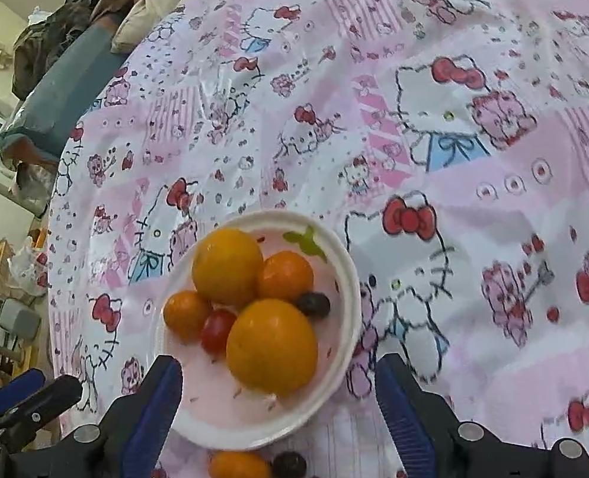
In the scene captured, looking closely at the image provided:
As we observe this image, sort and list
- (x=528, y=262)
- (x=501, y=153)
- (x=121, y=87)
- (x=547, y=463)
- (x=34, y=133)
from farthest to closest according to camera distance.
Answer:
(x=121, y=87)
(x=34, y=133)
(x=501, y=153)
(x=528, y=262)
(x=547, y=463)

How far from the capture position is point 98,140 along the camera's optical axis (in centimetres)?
50.6

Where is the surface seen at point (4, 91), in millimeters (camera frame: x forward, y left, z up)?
(2068, 2286, 1254)

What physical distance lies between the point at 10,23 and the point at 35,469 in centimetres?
372.9

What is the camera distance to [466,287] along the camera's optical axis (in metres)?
0.205

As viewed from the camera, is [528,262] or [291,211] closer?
[528,262]

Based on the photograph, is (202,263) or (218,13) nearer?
(202,263)

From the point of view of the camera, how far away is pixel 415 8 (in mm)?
338

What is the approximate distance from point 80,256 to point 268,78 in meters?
0.365

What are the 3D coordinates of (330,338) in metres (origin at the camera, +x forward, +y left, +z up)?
(0.246, -0.026, -0.068)

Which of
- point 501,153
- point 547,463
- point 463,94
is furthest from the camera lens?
point 463,94

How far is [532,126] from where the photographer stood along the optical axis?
0.716 feet

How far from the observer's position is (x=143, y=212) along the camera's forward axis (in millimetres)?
432

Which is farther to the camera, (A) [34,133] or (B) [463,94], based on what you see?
(A) [34,133]

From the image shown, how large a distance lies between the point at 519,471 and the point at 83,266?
50.8 cm

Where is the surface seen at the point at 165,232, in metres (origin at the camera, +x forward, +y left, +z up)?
(0.393, 0.145, 0.009)

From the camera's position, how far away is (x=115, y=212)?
45.7 cm

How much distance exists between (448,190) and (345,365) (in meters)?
0.140

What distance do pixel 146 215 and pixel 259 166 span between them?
16.7 centimetres

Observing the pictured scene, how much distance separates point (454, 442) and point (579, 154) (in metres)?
0.228

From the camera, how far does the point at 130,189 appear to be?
1.543 feet

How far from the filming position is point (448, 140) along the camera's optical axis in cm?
26.4

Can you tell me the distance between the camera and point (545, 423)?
0.478 ft
